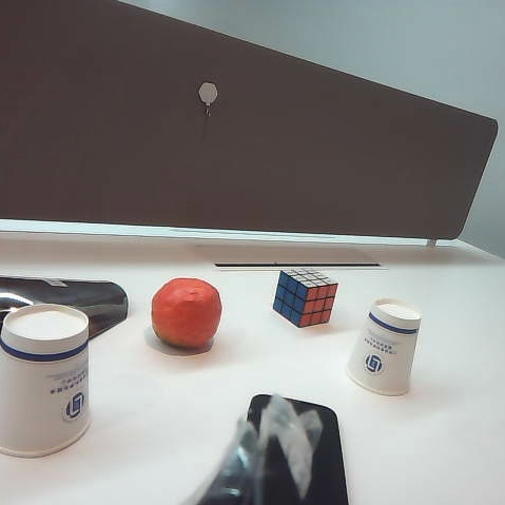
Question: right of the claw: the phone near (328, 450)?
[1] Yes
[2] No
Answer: [1] Yes

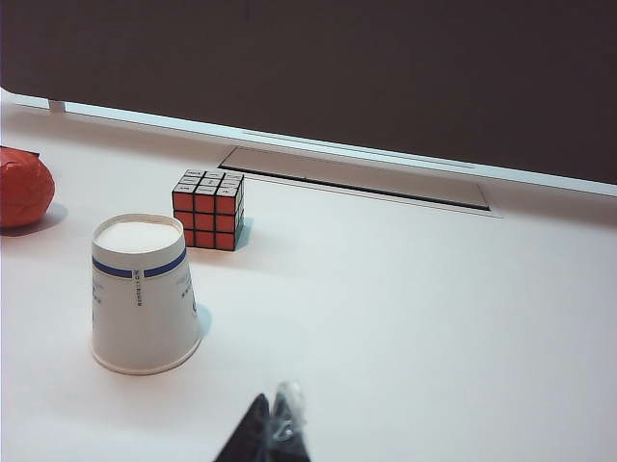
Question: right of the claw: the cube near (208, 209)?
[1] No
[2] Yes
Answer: [1] No

